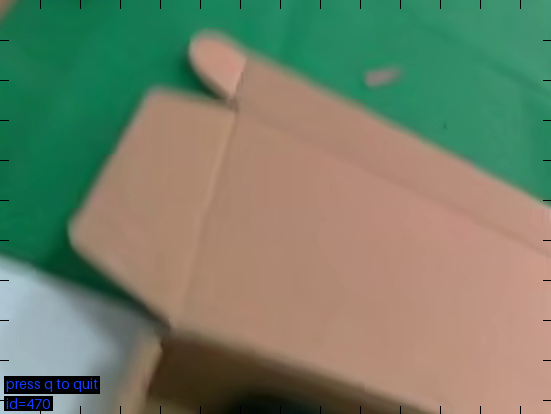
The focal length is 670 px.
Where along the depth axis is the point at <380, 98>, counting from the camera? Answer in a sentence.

In this image, the depth of the point at <380, 98> is roughly 0.451 m.

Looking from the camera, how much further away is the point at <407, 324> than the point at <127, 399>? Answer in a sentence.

Depth-wise, the point at <407, 324> exceeds the point at <127, 399> by 0.083 m.

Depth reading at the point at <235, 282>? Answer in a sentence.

The point at <235, 282> sits 0.283 m from the camera.

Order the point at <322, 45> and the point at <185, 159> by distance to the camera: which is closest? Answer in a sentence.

Weighing the point at <322, 45> against the point at <185, 159> for camera distance, the nearer is the point at <185, 159>.

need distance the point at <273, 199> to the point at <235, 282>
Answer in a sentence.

Going straight from the point at <273, 199> to the point at <235, 282> covers 0.068 m.

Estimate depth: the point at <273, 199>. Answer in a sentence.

In camera coordinates, the point at <273, 199> has a depth of 0.338 m.

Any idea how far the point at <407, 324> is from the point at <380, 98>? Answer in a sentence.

Measured in 3D, the distance from the point at <407, 324> to the point at <380, 98> is 0.191 m.

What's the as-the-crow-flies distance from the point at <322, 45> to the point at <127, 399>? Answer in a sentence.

The distance from the point at <322, 45> to the point at <127, 399> is 0.297 m.

